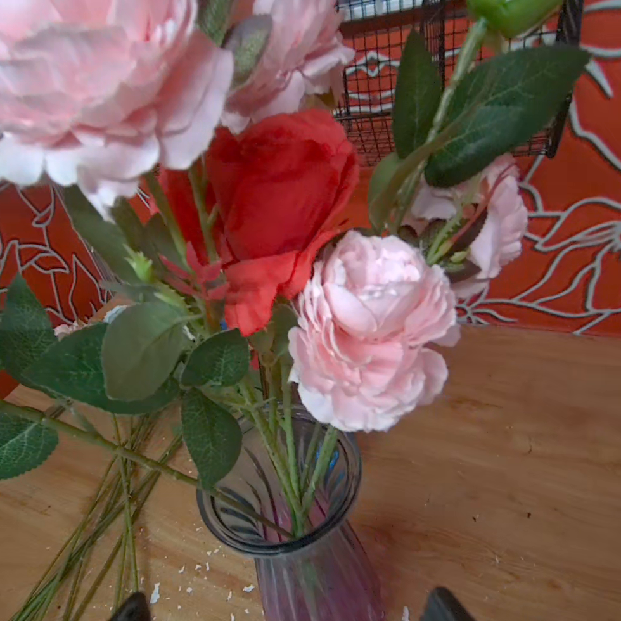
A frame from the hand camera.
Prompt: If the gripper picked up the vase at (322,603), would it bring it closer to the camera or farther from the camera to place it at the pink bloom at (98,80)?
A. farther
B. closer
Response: B

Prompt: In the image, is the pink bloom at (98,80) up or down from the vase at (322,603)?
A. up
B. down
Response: A

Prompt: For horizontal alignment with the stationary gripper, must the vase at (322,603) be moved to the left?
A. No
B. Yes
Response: B

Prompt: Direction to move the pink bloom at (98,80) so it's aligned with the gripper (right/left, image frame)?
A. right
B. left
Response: A

